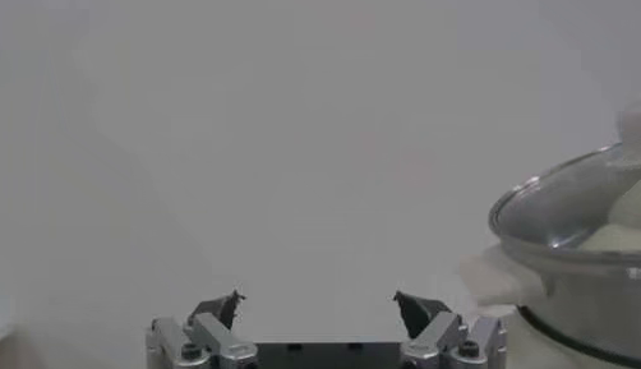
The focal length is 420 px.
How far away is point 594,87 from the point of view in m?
0.646

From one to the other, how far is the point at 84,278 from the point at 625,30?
2.865ft

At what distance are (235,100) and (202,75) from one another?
0.188ft

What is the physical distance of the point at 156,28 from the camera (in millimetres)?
582

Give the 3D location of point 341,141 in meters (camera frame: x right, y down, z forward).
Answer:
(0.029, -0.063, 0.624)

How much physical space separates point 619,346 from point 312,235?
41.8cm

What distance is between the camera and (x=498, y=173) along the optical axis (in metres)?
0.650

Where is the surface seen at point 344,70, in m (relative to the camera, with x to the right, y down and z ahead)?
(0.032, -0.162, 0.613)

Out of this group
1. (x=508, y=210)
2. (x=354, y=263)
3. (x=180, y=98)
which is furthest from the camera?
(x=354, y=263)

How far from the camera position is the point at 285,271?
637 millimetres

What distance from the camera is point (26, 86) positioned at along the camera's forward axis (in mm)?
574

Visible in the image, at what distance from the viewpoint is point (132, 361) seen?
2.077 feet

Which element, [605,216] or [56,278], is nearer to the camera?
[605,216]

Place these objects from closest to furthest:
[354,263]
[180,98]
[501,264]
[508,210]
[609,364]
[609,364] < [501,264] < [508,210] < [180,98] < [354,263]

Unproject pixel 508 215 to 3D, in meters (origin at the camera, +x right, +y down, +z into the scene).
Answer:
(0.169, 0.028, 0.388)

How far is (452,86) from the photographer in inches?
24.75

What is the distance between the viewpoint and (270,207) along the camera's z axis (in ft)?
2.049

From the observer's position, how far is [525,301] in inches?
12.14

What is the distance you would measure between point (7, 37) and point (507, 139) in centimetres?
73.2

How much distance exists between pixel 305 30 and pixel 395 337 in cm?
48.5

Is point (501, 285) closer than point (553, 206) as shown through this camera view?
Yes

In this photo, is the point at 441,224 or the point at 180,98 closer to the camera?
the point at 180,98

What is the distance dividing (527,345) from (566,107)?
445 millimetres
